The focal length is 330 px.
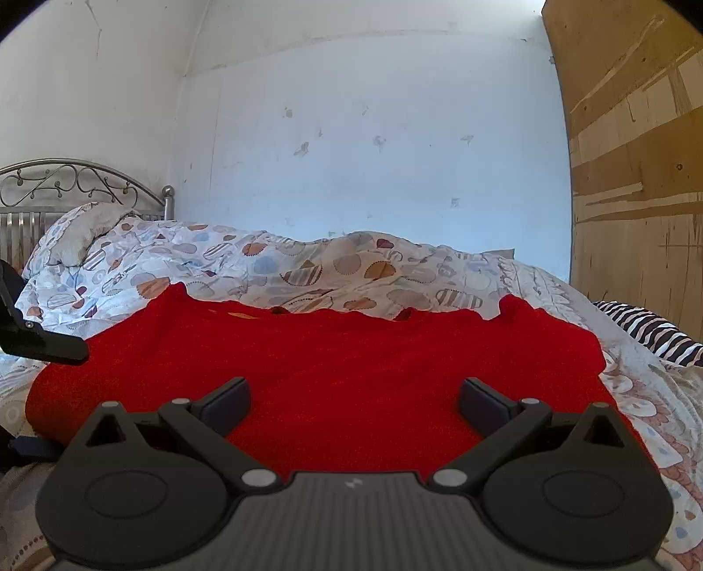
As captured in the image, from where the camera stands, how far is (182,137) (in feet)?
5.633

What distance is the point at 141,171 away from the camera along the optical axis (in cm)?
152.5

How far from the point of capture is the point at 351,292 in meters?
0.519

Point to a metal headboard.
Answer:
(66,185)

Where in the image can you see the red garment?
[334, 352]

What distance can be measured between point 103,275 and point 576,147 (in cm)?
189.8

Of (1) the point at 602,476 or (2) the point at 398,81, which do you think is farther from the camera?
(2) the point at 398,81

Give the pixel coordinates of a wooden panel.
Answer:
(637,176)

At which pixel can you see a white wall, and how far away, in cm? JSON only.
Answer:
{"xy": [374, 154], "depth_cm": 148.9}

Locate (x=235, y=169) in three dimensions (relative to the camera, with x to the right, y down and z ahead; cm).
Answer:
(-68.7, -78.2, 166.9)

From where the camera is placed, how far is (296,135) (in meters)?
1.558

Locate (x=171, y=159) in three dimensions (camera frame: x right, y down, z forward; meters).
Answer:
(-1.222, -0.975, 1.759)

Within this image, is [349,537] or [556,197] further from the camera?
[556,197]

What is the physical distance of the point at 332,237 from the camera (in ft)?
5.278

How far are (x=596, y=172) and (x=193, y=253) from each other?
1.493 m

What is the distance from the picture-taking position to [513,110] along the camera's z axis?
128.1 cm

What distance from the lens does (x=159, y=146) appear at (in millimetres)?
1630

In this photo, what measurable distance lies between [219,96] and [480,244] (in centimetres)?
178.2

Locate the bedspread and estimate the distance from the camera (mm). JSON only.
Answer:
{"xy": [308, 268], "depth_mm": 648}

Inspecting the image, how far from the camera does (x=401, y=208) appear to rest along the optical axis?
1505mm

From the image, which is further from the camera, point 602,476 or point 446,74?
point 446,74

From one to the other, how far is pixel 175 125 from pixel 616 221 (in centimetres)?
250.0

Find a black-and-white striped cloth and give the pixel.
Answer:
[650,330]
